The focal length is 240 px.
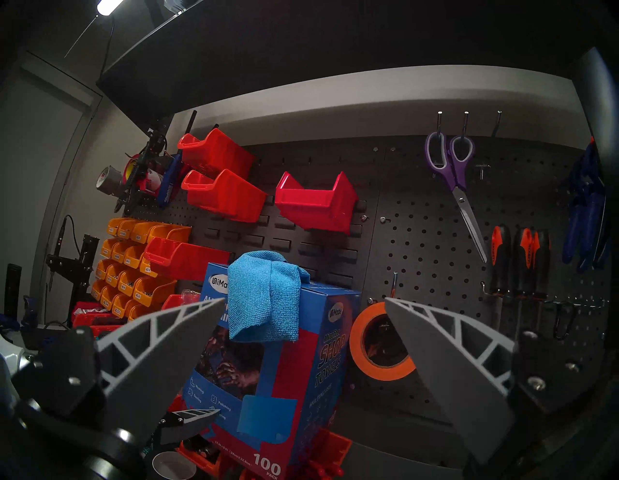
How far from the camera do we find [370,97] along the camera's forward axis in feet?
2.119

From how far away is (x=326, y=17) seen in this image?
1.315ft

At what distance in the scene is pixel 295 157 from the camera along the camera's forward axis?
0.561 metres

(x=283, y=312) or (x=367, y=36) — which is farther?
(x=367, y=36)

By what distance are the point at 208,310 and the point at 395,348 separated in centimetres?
34.5

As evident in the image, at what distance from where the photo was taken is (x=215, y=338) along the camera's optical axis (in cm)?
28.9

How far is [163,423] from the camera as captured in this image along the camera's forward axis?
197mm

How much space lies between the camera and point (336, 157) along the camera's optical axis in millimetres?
513

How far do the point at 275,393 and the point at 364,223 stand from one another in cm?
32.3

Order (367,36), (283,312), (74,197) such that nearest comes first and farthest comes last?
(283,312) < (367,36) < (74,197)

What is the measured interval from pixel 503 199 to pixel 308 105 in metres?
0.622

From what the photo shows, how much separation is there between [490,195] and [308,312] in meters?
0.370

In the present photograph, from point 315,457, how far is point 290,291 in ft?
0.933

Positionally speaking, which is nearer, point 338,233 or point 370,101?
point 338,233

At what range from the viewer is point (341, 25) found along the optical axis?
0.413 m

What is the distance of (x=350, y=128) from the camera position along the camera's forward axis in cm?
64.6

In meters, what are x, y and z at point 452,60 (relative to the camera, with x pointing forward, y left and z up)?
(0.422, -0.314, 0.381)

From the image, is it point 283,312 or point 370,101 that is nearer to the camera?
point 283,312

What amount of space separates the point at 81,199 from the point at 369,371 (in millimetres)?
2215

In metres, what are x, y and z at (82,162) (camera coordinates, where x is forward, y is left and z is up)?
(1.695, 1.938, 0.654)

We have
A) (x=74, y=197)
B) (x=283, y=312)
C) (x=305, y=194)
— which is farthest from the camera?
(x=74, y=197)

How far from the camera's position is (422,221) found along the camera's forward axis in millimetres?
407

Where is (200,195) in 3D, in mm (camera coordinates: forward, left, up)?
(440, 201, 82)
